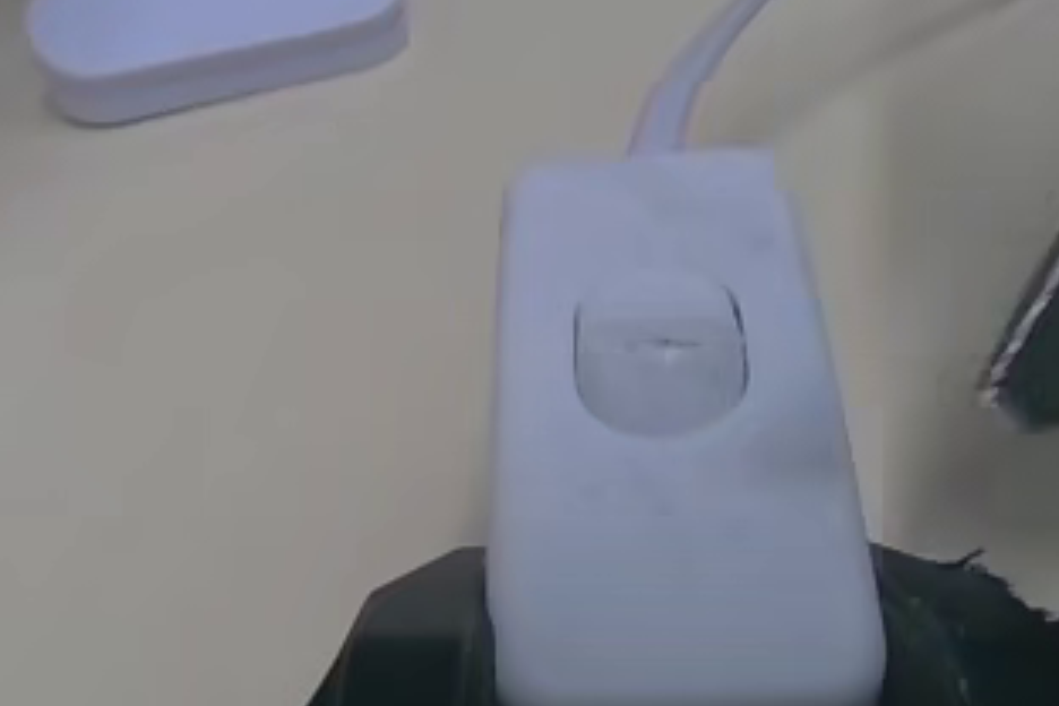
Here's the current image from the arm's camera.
Q1. Determine whether the small white oblong inline switch located at column 660, row 341 is wider than 1 inch.
A1. No.

